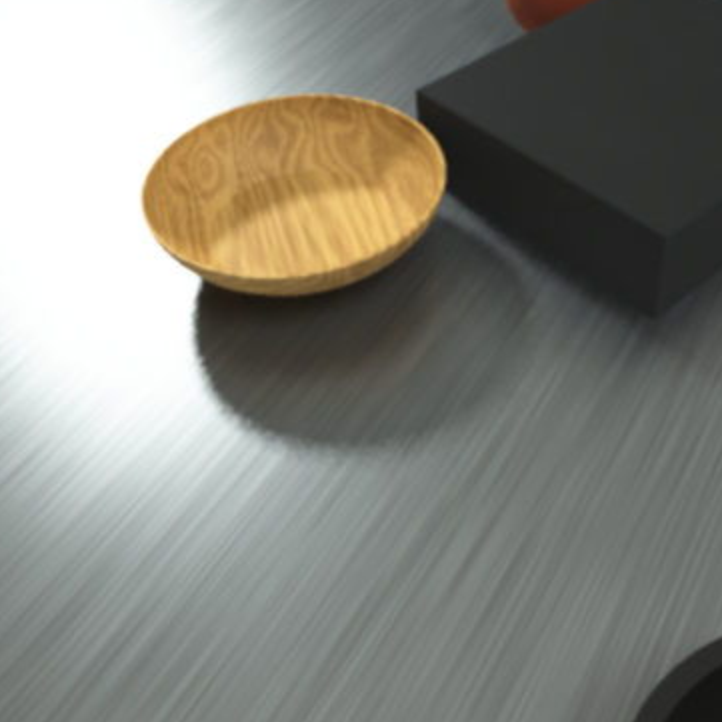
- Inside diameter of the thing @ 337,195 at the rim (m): 0.092 meters
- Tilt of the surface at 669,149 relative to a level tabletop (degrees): 0°
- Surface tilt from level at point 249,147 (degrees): 46°
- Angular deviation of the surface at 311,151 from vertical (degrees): 51°
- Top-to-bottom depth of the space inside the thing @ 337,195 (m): 0.020 meters
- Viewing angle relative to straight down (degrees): 44°
